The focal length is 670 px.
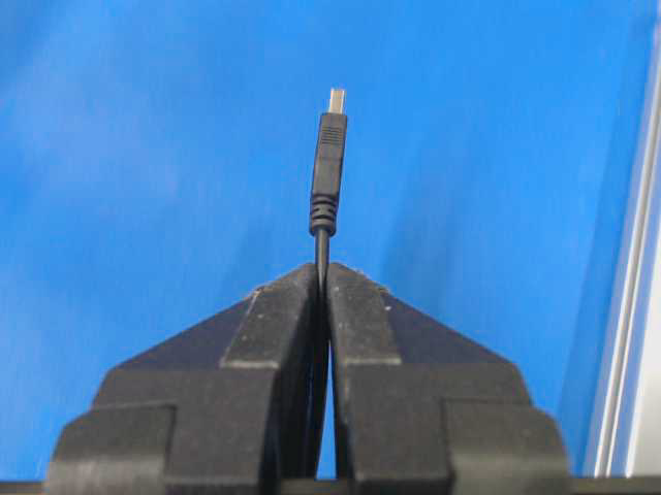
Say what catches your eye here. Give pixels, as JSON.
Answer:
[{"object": "wire", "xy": [328, 174]}]

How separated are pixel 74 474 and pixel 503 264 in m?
0.19

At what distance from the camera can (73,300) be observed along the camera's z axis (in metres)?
0.22

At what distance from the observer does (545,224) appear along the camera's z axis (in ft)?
0.79

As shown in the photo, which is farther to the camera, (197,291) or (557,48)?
(557,48)

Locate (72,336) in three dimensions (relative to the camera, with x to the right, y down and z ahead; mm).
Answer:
(-82, 26, 218)

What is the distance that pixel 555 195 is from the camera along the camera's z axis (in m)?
0.25

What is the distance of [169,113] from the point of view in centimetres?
25.8

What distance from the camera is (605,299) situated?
0.23 meters

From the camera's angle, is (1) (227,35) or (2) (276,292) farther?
(1) (227,35)

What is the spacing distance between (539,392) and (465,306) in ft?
0.12

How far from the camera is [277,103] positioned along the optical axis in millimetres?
263

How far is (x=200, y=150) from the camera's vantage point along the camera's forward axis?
252 millimetres

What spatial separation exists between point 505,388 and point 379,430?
0.056 feet

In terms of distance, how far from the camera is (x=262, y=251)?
0.23 m

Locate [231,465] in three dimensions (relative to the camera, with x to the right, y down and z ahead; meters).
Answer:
(-0.009, 0.020, 0.064)

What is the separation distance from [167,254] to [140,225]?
0.61 inches
